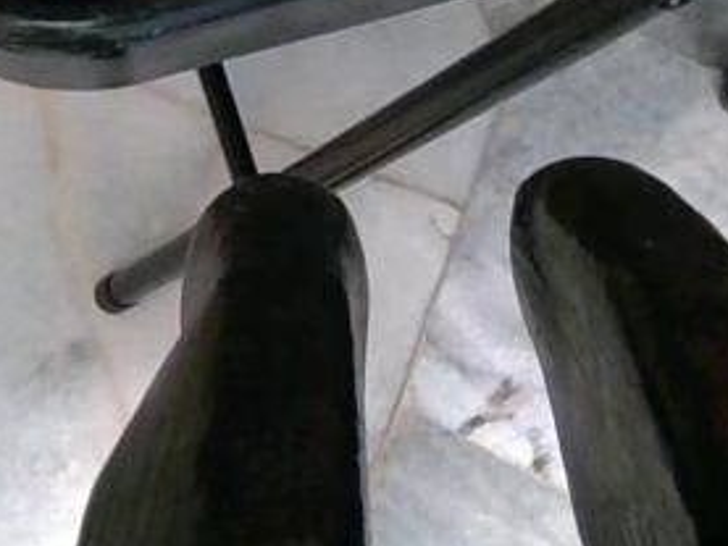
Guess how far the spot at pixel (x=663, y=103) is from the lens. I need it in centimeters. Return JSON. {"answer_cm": 72.8}
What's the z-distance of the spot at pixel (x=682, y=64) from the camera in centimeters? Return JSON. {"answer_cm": 73.1}
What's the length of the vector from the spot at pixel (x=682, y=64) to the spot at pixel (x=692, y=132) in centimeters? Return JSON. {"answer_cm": 4.9}
